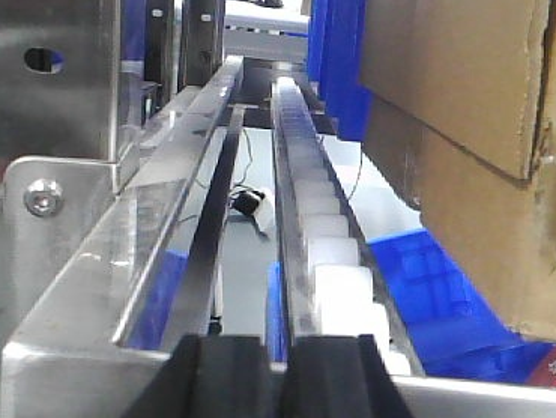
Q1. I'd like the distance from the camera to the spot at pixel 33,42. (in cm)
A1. 24.0 centimeters

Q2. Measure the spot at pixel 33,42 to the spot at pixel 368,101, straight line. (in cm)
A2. 32.5 centimeters

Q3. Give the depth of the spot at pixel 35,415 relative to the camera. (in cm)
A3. 12.8 centimeters

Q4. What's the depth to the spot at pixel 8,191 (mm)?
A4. 260 millimeters

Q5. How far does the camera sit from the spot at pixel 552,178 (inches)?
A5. 8.8 inches

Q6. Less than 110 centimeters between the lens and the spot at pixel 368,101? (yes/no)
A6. yes

